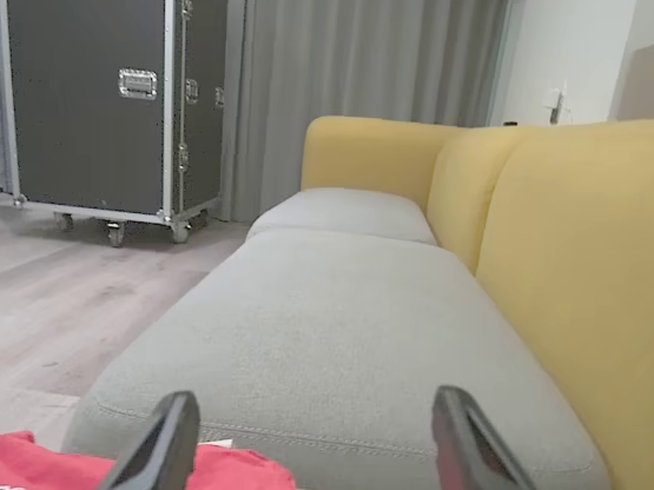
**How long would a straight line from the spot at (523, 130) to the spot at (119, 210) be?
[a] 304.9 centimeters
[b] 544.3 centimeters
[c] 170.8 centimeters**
c

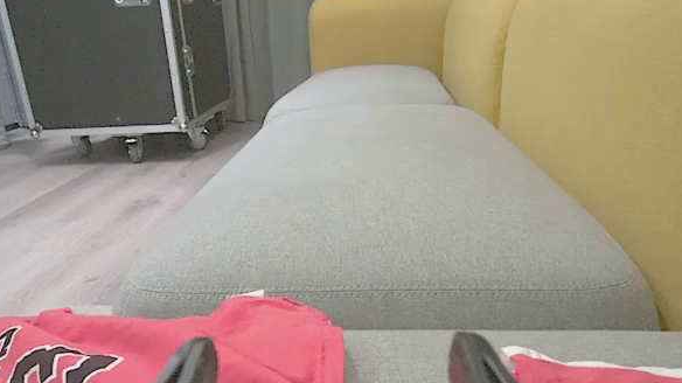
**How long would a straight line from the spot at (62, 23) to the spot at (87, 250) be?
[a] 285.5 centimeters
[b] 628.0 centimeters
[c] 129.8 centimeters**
c

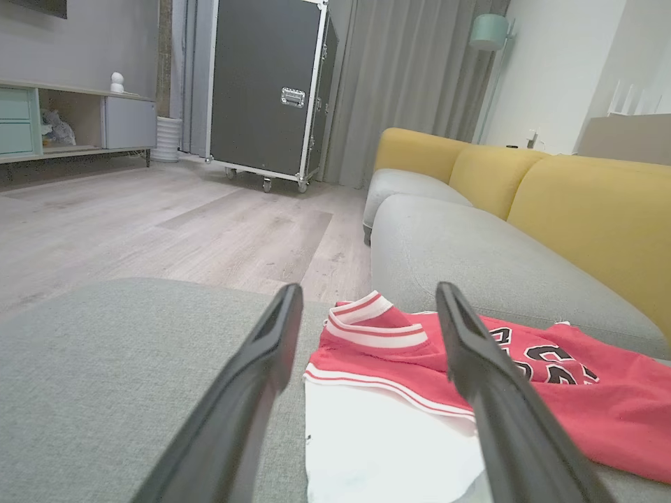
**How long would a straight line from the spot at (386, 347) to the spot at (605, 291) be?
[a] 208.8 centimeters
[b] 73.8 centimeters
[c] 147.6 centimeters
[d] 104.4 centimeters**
b

